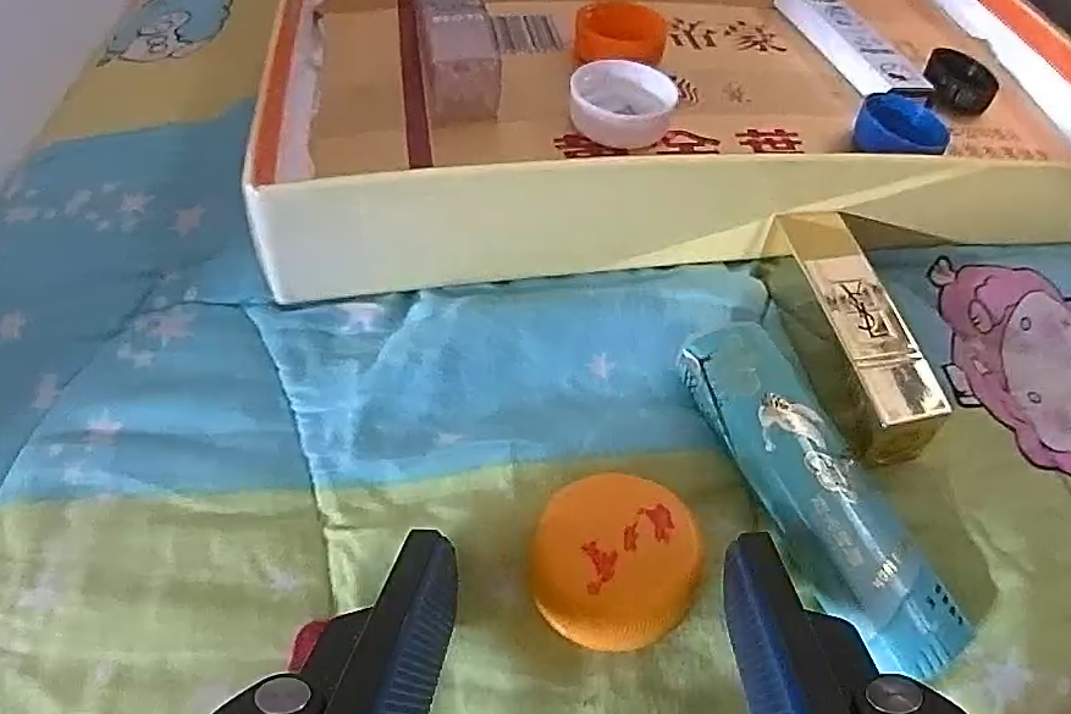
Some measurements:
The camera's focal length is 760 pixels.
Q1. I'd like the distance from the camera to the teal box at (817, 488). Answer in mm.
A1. 134

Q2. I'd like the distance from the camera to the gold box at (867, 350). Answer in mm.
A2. 149

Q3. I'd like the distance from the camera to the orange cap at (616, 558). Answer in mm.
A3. 121

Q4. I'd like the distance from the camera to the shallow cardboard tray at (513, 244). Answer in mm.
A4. 159

